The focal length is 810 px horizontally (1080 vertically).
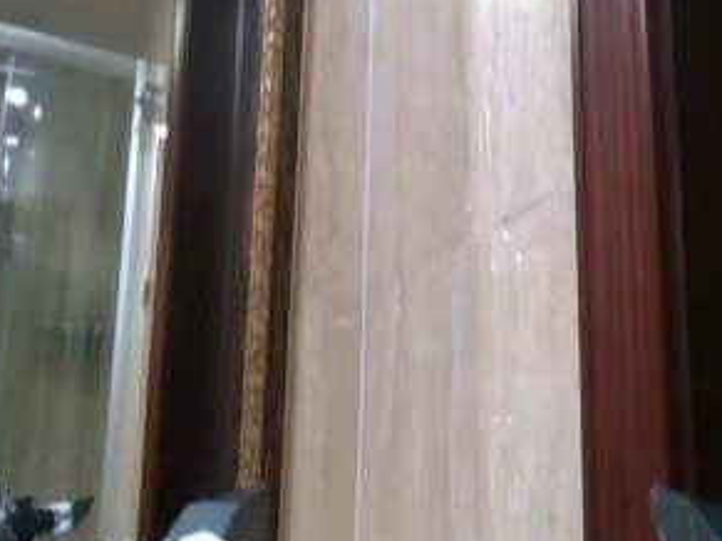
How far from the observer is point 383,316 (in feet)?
2.645

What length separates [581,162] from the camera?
510 millimetres

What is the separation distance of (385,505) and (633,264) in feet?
1.176

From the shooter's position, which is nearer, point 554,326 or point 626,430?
point 626,430

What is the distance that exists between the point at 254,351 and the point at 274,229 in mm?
100

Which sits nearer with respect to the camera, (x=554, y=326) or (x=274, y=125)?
(x=554, y=326)

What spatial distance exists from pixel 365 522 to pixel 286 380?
0.131 m

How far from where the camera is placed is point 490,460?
23.69 inches

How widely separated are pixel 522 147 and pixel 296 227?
11.78 inches

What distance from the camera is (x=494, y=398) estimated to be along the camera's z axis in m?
0.609

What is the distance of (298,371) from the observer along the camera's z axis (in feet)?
2.722

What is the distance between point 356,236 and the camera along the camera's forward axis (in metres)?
0.879

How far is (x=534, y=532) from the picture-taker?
0.543m

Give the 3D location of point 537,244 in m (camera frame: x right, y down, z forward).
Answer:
(0.130, -0.015, 0.586)

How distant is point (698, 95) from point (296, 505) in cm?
49.1

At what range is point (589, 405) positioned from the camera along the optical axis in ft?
1.548

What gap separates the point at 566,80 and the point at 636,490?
0.242 meters

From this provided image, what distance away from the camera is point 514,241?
614 mm

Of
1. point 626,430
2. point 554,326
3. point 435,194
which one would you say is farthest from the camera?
point 435,194

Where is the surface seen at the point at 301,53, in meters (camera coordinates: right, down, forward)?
(-0.062, -0.177, 0.876)

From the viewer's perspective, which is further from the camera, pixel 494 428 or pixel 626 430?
pixel 494 428

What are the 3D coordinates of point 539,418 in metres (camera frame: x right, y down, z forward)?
(0.124, 0.076, 0.554)

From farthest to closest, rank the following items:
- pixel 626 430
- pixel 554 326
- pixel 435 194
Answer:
pixel 435 194, pixel 554 326, pixel 626 430
